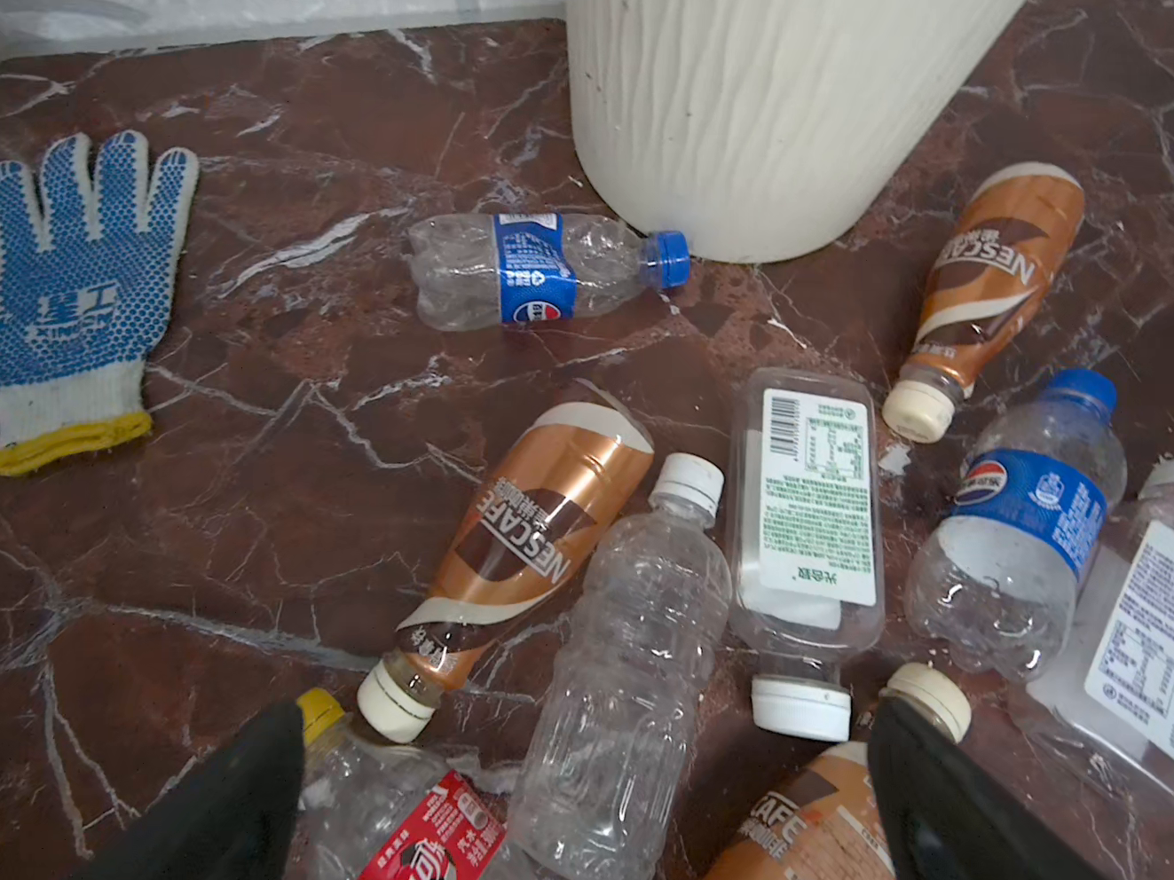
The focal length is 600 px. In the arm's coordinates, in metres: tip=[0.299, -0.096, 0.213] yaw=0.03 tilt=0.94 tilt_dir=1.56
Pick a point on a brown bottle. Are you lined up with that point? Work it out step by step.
Brown bottle: at (806, 843)
Spot straight below the gripper: (560, 730)
Offset right in the image ≈ 0.090 m
Offset up in the image ≈ -0.036 m
Image right, in the arm's axes = (cos(yaw), sin(yaw)) = (cos(0.03), sin(0.03)) = (1.000, 0.030)
Image up, in the arm's axes = (-sin(yaw), cos(yaw)) = (-0.030, 1.000)
Move = offset right · image right + offset up · image up = 0.090 · (1.000, 0.030) + (-0.036) · (-0.030, 1.000) = (0.091, -0.033) m
Target = tip + move = (0.299, -0.096) + (0.091, -0.033) = (0.390, -0.129) m
Length of the move = √(0.091² + (-0.033)²) = 0.097 m
Lined up (within 0.02 m)? 0.097 ≥ 0.02, so no
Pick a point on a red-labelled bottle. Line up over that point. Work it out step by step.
Red-labelled bottle: at (417, 862)
Spot straight below the gripper: (560, 730)
Offset right in the image ≈ -0.049 m
Offset up in the image ≈ -0.037 m
Image right, in the arm's axes = (cos(yaw), sin(yaw)) = (cos(0.03), sin(0.03)) = (1.000, 0.030)
Image up, in the arm's axes = (-sin(yaw), cos(yaw)) = (-0.030, 1.000)
Move = offset right · image right + offset up · image up = -0.049 · (1.000, 0.030) + (-0.037) · (-0.030, 1.000) = (-0.048, -0.038) m
Target = tip + move = (0.299, -0.096) + (-0.048, -0.038) = (0.251, -0.134) m
Length of the move = √((-0.048)² + (-0.038)²) = 0.061 m
Lined up already (within 0.02 m)? 0.061 ≥ 0.02, so no
